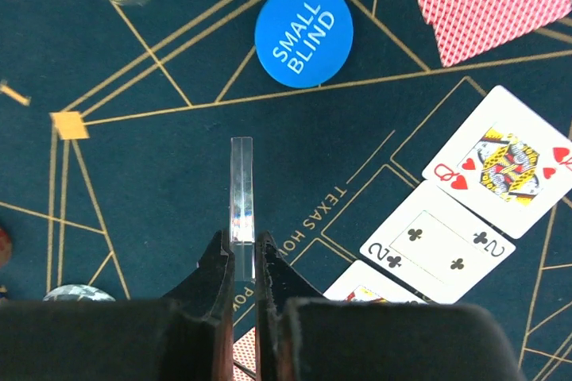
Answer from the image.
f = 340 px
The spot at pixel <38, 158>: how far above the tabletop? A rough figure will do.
~0mm
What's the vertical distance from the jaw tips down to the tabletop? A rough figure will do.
~66mm
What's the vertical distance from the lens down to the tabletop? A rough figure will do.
~197mm
